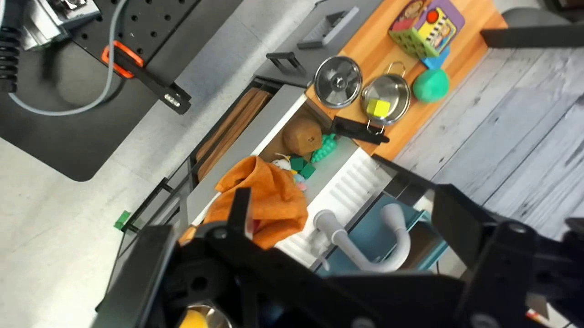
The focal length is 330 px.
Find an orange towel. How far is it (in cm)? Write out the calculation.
Location: (278, 210)
Endpoints: (217, 184), (305, 221)
Size in pixels = √((305 - 217)² + (221 - 184)²) = 95 px
Physical size ≈ 17.9 cm
Depth = focal length · physical size / size in pixels = 330 · 17.9 / 95 = 62.2 cm
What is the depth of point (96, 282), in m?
1.200
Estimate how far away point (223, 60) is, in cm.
109.7
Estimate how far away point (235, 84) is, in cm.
112.8
